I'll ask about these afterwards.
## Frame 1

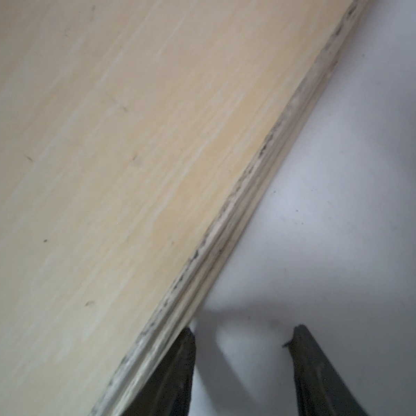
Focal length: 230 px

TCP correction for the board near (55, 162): left 0.082 meters / up 0.059 meters
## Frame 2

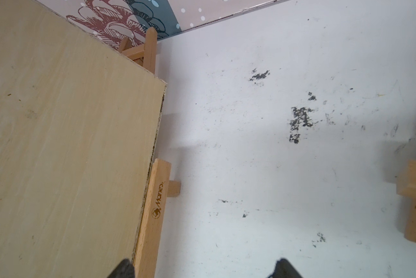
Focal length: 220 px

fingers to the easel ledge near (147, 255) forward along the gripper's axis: 0.091 meters
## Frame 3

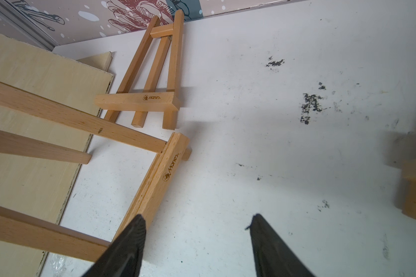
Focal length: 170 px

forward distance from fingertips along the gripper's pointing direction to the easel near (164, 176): 0.099 meters
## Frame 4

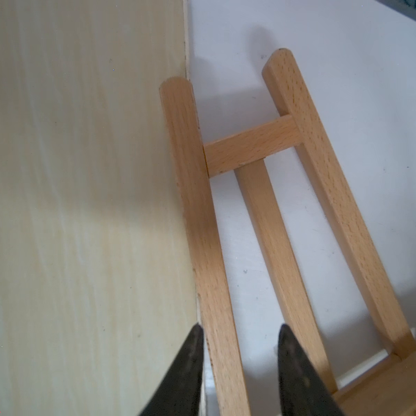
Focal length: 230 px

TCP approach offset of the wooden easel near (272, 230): 0.076 meters
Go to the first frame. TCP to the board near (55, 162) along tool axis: 0.034 meters
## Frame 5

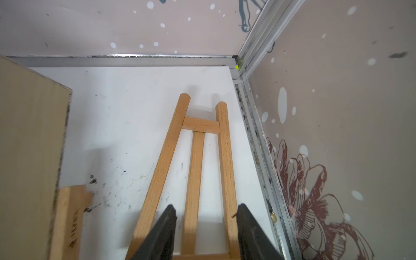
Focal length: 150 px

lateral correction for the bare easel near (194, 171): left
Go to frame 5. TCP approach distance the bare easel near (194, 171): 0.120 meters
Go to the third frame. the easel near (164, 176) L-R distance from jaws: left 0.043 meters
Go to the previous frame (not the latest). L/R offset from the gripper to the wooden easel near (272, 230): right 0.023 meters
